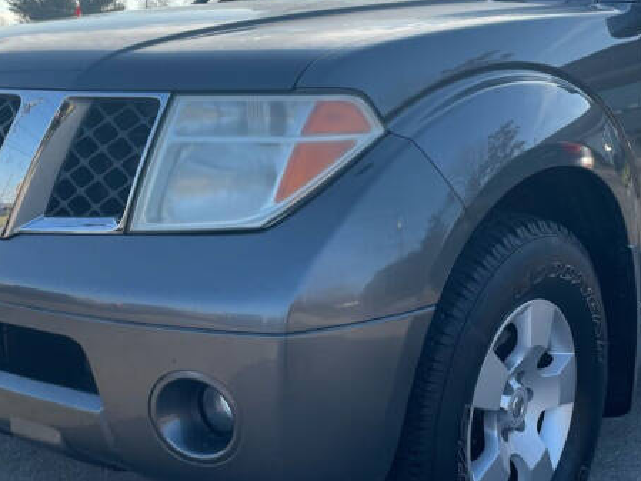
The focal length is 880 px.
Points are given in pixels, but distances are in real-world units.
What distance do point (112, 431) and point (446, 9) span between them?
4.20 feet

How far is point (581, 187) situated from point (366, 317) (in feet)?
3.04

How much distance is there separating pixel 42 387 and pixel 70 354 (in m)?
0.08

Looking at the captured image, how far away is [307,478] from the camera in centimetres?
156

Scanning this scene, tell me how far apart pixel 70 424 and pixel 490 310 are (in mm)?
832

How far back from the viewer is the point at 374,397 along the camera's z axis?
1.57m

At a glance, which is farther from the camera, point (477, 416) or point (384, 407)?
point (477, 416)

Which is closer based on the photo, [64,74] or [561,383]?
[64,74]

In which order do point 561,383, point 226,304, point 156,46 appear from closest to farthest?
point 226,304
point 156,46
point 561,383

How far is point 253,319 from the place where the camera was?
57.7 inches

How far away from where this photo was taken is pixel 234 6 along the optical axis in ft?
8.56

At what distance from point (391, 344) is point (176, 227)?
434 millimetres

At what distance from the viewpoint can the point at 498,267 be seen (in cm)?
177

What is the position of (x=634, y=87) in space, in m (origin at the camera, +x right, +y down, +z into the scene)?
(0.84, -0.41, 2.31)

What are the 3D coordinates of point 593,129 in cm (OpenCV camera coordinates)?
(66, -27, 210)

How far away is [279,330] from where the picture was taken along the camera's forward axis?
4.80 feet

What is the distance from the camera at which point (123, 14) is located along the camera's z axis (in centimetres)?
247

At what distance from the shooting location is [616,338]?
2.40 metres

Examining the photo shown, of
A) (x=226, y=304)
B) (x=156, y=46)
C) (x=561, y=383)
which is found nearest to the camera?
(x=226, y=304)

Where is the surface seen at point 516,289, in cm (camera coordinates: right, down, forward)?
(41, 10, 182)

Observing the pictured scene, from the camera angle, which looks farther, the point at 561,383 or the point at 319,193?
the point at 561,383

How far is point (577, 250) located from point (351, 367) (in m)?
0.78

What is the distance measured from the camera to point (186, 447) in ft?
5.24
